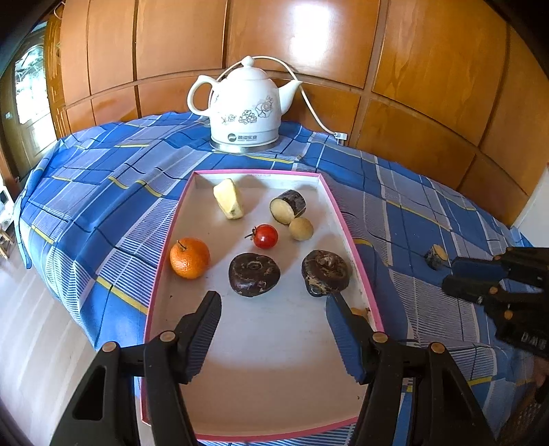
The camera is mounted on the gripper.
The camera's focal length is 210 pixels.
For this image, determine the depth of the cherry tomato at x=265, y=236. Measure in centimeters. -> approximately 21.4 centimeters
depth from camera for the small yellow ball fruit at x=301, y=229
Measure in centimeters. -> approximately 22.7 centimeters
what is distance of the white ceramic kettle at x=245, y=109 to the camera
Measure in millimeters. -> approximately 325 millimeters
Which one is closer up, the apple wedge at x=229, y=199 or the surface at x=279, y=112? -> the apple wedge at x=229, y=199
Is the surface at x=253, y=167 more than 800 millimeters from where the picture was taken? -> no
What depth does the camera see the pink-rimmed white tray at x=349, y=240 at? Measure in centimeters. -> approximately 21.2 centimeters
